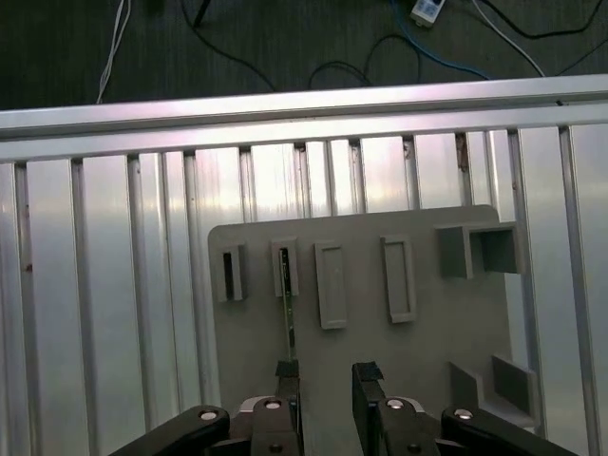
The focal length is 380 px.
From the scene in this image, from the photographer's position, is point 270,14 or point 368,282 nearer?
point 368,282

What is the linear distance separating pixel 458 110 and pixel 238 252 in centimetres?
19.6

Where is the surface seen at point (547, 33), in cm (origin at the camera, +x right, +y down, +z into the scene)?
(76.5, -62.4, 116.1)

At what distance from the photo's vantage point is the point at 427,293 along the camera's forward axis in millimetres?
265

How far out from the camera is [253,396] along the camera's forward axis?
25.8 cm

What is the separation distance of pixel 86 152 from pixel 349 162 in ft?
0.617

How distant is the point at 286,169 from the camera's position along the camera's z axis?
272 millimetres

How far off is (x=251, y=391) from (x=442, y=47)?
3.956 feet

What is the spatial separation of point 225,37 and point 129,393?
1108 mm

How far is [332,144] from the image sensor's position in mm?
275

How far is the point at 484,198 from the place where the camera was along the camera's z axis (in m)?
0.277

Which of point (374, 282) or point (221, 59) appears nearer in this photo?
point (374, 282)

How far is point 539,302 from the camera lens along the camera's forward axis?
0.902 feet

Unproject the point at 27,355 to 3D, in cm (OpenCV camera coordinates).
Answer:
(-19.3, 8.6, 26.1)

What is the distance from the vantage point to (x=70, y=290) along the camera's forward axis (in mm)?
264

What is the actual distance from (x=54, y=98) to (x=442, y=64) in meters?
1.161

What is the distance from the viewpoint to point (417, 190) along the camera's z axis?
0.909ft

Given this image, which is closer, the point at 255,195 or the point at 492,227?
the point at 492,227

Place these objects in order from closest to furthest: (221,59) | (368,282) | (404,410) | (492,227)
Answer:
(404,410), (492,227), (368,282), (221,59)

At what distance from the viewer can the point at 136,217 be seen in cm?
27.1

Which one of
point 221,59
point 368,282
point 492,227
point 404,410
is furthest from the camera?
point 221,59

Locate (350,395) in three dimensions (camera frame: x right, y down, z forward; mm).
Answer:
(33, 112, 260)

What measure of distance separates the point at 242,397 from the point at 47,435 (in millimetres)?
139
